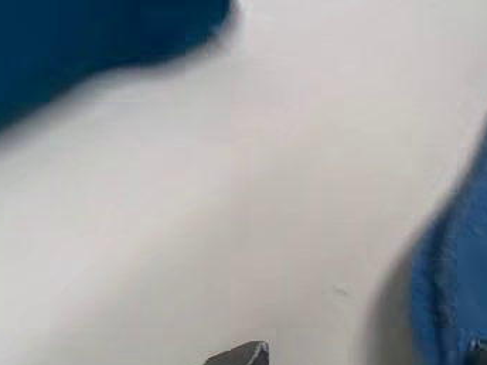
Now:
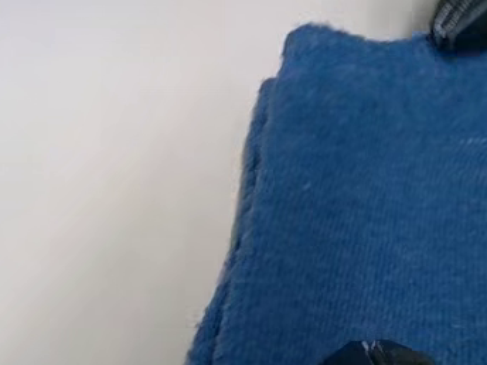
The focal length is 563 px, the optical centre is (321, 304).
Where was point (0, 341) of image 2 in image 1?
[298, 164]
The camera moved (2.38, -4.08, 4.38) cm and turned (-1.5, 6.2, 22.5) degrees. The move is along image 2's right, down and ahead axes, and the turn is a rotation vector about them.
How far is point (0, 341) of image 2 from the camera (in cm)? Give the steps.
In image 1: (298, 164)
Lens distortion: small
Without the rotation = (298, 164) rotated by (1.5, -6.2, -22.5) degrees = (181, 178)
Disparity in x = 181 - 0 = 181 px
Pixels from centre = 181 - 321 = -140 px
Depth = (focal length * move right - pixels from centre * move ahead) / disparity = (563 * 2.38 - (-140) * 4.38) / 181 = (1339.94 - (-613.2)) / 181 = 1953.14 / 181 = 10.8 cm
